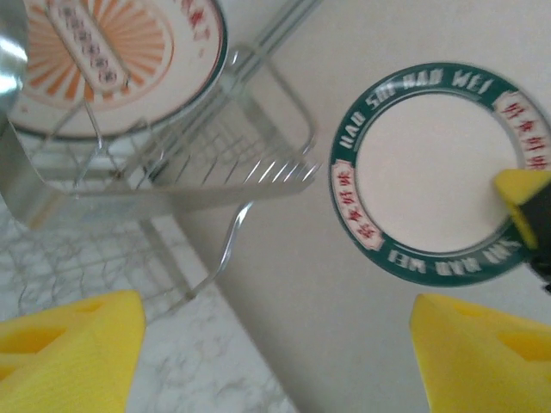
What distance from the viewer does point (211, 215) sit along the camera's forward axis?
791 millimetres

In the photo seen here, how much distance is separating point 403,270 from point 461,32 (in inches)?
18.86

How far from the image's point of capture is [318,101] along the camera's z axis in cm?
65.5

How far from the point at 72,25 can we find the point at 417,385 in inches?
29.06

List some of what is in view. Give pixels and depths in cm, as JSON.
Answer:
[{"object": "green-rimmed plate", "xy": [430, 172], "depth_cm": 27.8}, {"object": "sunburst plate", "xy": [113, 52], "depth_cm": 23.8}]

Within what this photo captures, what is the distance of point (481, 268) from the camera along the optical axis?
255mm

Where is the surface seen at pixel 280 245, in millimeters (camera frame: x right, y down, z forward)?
(13, 87, 724)

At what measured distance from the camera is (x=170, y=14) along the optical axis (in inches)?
10.04

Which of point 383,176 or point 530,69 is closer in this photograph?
point 383,176

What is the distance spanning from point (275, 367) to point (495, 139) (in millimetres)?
619

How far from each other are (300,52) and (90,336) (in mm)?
680

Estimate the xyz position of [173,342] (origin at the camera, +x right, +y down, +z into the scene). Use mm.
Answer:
(-171, 233, 569)

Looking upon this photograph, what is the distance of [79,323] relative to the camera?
2.83 inches

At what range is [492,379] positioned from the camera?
0.201 ft

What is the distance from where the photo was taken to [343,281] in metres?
0.673

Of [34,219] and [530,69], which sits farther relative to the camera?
[530,69]

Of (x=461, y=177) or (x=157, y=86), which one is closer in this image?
(x=157, y=86)

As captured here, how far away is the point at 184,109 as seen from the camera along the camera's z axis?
0.730 feet
